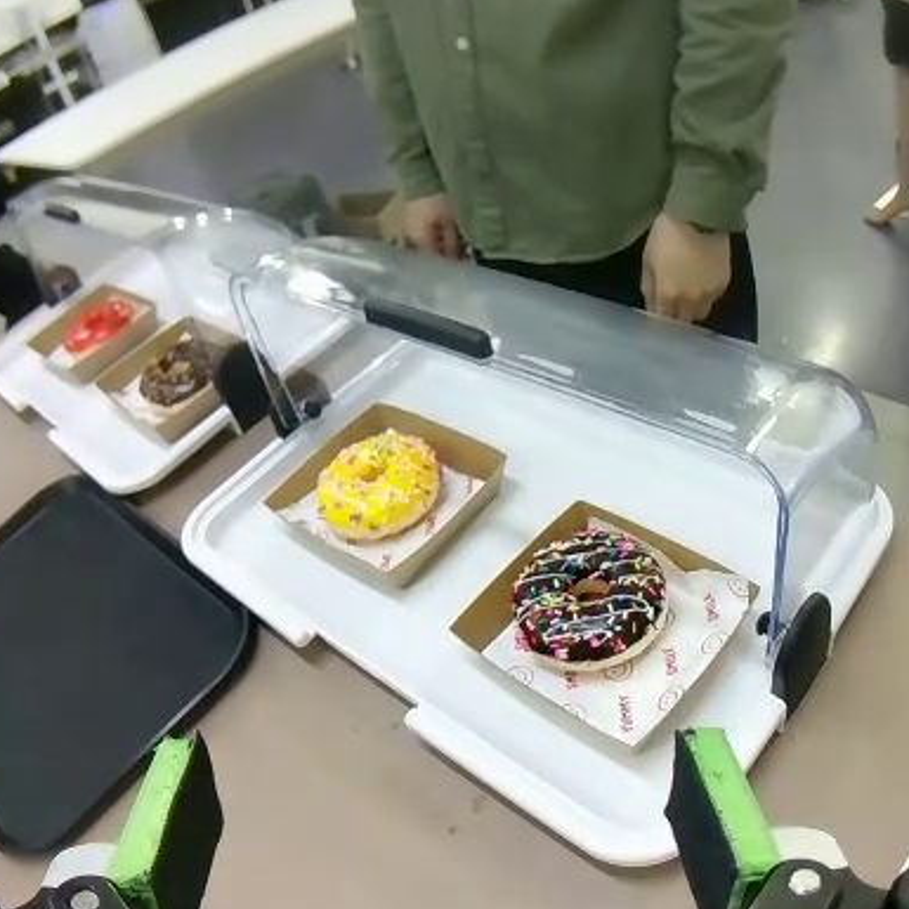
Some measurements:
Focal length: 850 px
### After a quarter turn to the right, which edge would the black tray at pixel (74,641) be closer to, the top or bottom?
Top.

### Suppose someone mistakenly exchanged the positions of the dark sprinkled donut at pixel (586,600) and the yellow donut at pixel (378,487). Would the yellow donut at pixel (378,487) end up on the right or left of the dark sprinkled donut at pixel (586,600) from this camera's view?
Right.

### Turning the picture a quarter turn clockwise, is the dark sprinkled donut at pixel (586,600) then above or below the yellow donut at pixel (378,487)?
Below.

